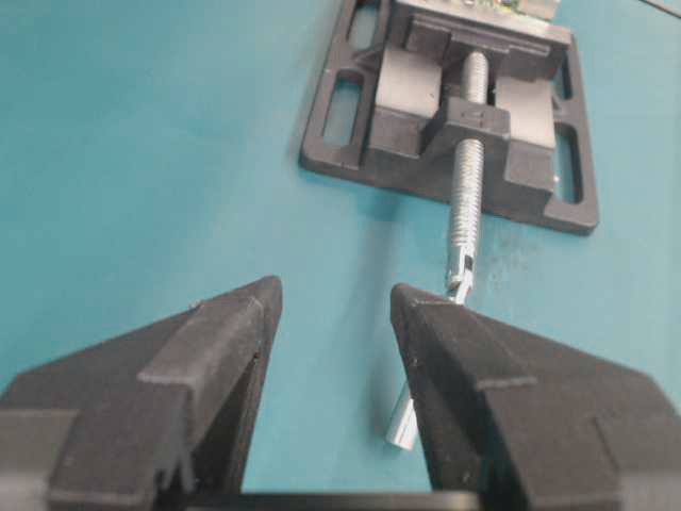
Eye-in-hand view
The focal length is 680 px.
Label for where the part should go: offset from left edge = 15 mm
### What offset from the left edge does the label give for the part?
15 mm

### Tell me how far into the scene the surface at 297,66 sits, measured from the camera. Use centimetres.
41.7

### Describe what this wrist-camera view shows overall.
Two dark gripper fingers reach in from the bottom of the view over a plain teal surface. Beyond them, near the top right, is a dark grey vise with a long threaded metal screw pointing toward the camera. A slim metal handle is attached at the near end of the screw.

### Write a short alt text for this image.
A robot gripper's open fingers in front of a bench vise on a teal surface.

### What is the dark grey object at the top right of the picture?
A vise

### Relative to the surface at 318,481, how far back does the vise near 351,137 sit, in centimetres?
11.3

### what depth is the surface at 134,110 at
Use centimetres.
37.0

